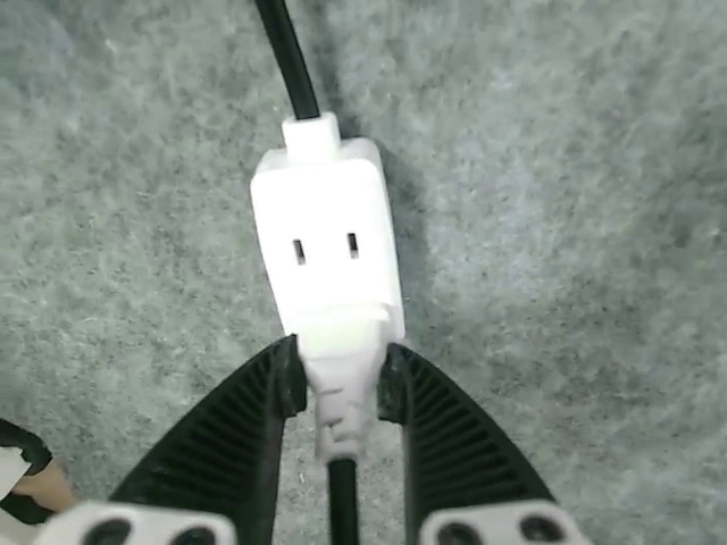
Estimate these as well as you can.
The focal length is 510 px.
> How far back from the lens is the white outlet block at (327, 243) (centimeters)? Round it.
10 cm from the camera.
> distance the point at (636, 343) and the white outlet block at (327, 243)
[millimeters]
The distance is about 75 mm.
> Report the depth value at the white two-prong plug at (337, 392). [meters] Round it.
About 0.12 m from the camera.
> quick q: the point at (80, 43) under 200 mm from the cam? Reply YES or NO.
YES.
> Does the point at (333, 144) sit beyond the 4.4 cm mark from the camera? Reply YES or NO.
YES.
